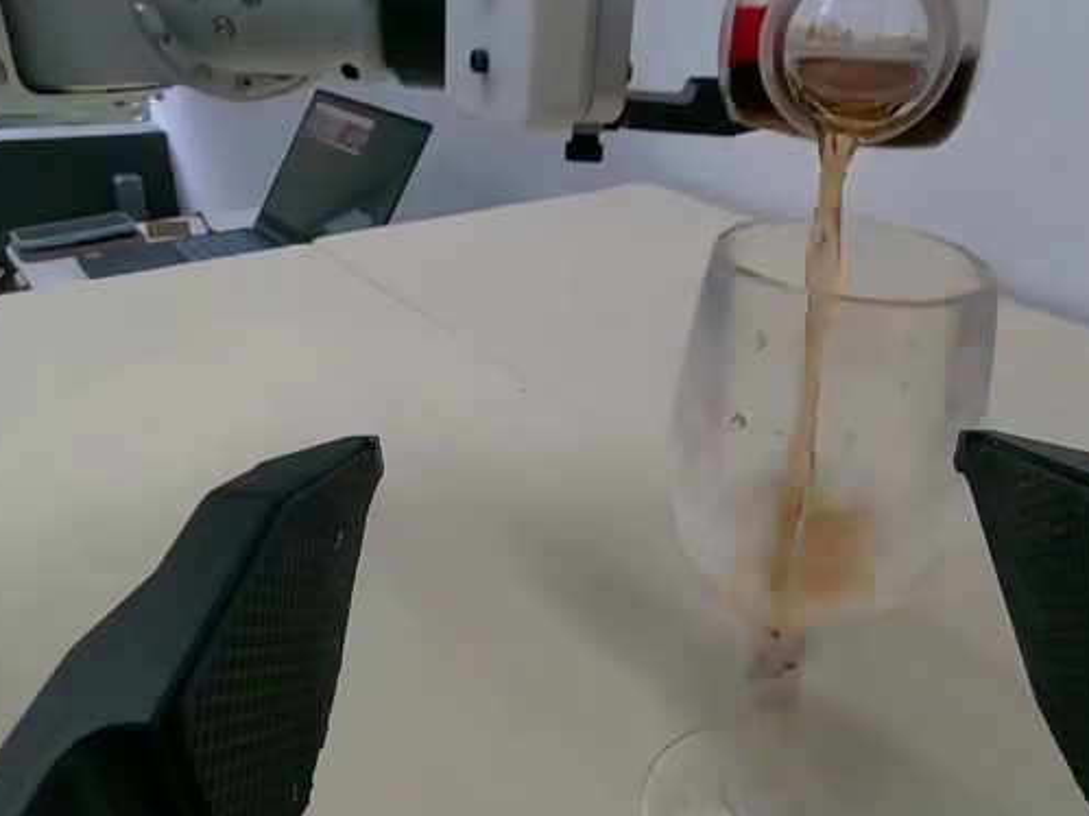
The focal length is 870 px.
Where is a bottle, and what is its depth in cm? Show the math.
Position in the image: (850, 27)
Endpoints: (724, 18), (981, 53)
Span in pixels = √((981 - 724)² + (53 - 18)²) = 259 px
Real span ≈ 5.5 cm
Depth = focal length · real span / span in pixels = 870 · 5.5 / 259 = 18.5 cm
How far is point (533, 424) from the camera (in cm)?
47.2
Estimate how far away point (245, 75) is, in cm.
25.3
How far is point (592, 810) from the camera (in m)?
0.259
